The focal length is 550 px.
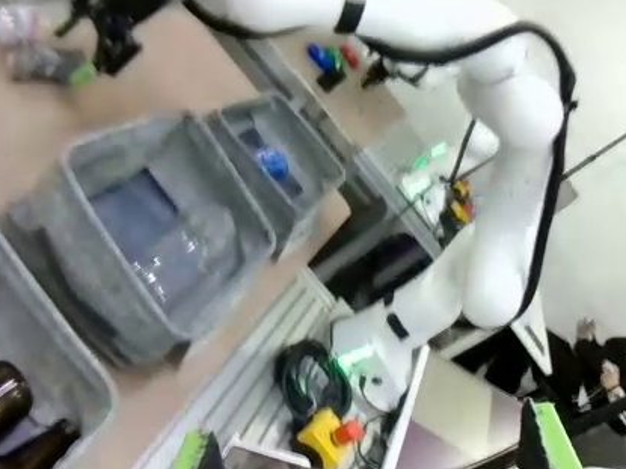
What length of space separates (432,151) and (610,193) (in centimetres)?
153.0

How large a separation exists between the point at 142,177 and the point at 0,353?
1.125 feet

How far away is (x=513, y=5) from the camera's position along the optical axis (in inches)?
118.65

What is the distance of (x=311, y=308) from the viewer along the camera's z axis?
1.113 meters

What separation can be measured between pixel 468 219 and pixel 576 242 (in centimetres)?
156.1

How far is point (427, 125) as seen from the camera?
134.44 inches

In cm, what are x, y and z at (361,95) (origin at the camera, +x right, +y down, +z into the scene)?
(21.2, -62.7, 241.1)

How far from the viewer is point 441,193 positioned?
2.114 m

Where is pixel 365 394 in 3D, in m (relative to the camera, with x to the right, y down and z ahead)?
(0.100, 0.306, 1.017)

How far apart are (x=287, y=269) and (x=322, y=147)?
11.66 inches

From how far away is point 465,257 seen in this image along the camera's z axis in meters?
0.933

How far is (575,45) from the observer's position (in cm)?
299.7

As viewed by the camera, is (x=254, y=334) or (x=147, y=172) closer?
(x=147, y=172)

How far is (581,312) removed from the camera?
3.641m

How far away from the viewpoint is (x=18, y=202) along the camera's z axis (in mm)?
526

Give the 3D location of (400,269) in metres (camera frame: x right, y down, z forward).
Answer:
(0.460, 0.180, 2.857)

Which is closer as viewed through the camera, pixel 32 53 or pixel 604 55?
pixel 32 53

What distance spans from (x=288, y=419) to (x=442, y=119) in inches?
112.12

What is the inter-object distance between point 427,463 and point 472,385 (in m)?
0.355

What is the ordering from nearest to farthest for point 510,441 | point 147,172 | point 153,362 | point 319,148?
point 153,362, point 147,172, point 319,148, point 510,441

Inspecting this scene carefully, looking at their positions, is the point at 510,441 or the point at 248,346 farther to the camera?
the point at 510,441

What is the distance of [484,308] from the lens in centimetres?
88.6

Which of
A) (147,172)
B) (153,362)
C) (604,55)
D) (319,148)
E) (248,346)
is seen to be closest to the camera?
(153,362)
